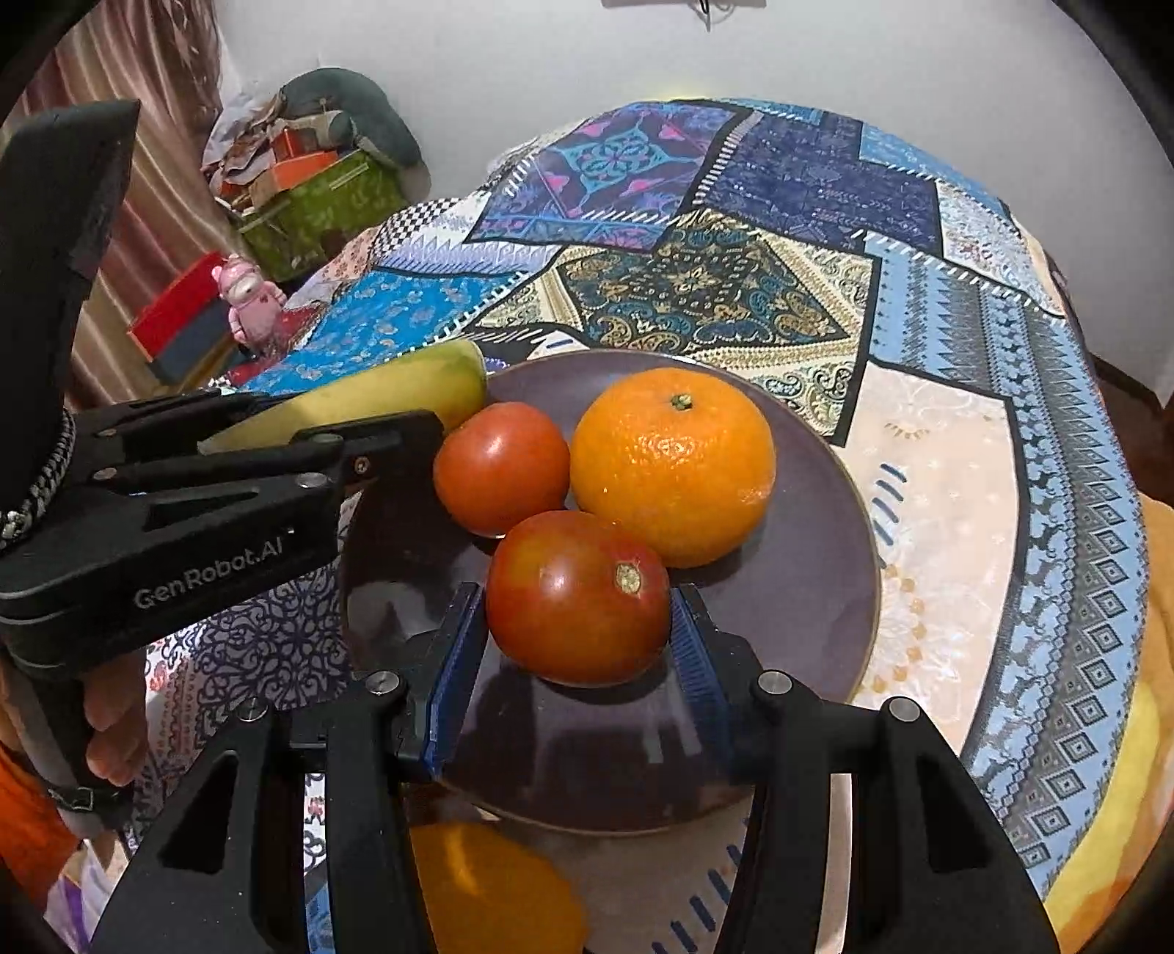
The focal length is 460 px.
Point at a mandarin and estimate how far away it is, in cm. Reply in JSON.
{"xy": [670, 452], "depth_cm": 12.6}
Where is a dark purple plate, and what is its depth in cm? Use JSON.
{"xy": [580, 759], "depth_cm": 11.8}
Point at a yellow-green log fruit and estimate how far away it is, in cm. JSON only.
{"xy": [442, 379], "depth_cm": 15.5}
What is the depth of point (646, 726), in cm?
12.4
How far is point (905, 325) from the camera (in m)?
0.21
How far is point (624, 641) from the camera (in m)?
0.10
